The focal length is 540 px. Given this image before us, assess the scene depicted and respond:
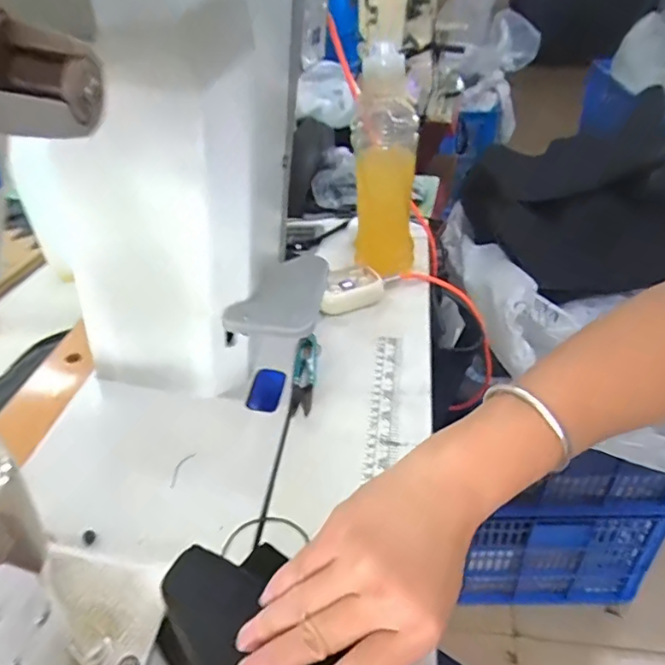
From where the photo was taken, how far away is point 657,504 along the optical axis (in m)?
0.903

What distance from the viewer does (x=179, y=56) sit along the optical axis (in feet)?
0.970

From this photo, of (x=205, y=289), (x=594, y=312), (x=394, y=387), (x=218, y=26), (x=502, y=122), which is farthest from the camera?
(x=502, y=122)

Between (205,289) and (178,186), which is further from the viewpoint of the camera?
(205,289)

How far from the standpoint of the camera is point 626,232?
0.842 meters

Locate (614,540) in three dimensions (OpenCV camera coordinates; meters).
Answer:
(0.514, 0.378, 0.984)

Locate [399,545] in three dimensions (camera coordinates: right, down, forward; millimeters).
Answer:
(31, 99, 251)

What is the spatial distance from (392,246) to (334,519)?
38.4 cm

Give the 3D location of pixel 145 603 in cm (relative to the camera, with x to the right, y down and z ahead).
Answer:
(-11.0, 16.0, 31.9)

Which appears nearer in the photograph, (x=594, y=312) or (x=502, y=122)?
(x=594, y=312)

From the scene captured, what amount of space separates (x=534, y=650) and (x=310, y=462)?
34.64 inches

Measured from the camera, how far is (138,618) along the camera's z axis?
12.28 inches

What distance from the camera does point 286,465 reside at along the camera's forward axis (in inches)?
16.33

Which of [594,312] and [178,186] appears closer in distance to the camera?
[178,186]

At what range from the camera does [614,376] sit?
1.012 feet

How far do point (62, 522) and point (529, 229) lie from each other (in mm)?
821

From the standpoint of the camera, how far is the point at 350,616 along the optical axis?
0.246 meters

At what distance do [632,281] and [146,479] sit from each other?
89.8 centimetres

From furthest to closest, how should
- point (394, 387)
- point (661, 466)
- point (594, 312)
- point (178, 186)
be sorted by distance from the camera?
point (594, 312) > point (661, 466) > point (394, 387) > point (178, 186)

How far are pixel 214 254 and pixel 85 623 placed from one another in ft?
0.793

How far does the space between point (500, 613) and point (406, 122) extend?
3.193ft

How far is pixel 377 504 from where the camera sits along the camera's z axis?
10.49 inches

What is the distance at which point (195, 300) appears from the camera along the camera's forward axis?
0.409m
